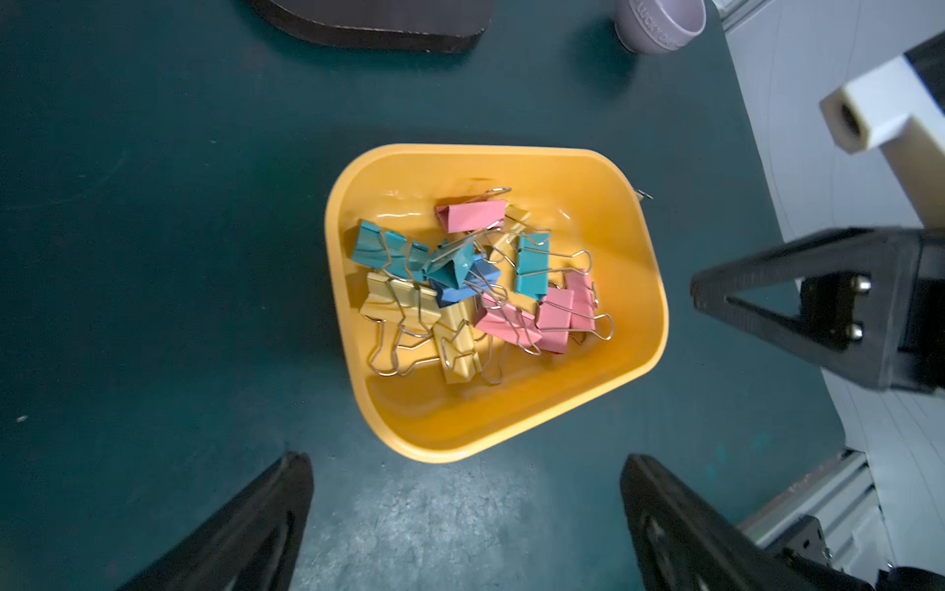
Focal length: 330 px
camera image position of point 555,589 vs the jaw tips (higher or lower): lower
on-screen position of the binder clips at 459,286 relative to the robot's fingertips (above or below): above
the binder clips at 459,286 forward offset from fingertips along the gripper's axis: 13.4 centimeters
